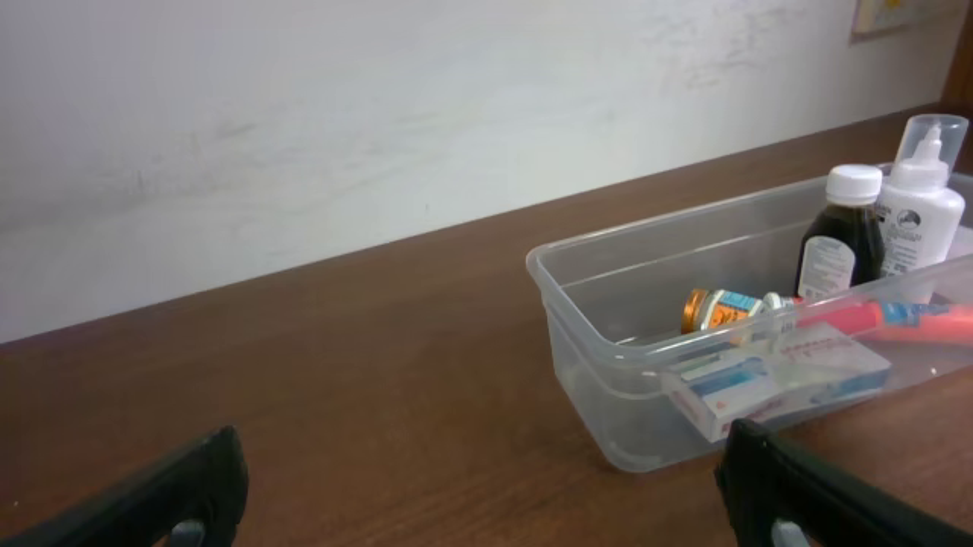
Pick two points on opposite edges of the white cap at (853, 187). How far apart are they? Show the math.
True size ≈ 2.8 cm
Edges: (853, 164), (853, 205)
Size in the image = 205 − 164 = 41 px
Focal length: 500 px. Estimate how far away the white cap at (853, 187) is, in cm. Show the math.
Distance = focal length × true size ÷ size in the image = 500 × 2.8 ÷ 41 = 34.1 cm
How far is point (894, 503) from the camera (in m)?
0.063
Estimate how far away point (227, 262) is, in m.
0.582
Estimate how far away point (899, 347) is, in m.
0.297
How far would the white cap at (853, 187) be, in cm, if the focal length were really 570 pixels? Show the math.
Distance = focal length × true size ÷ size in the image = 570 × 2.8 ÷ 41 = 38.9 cm
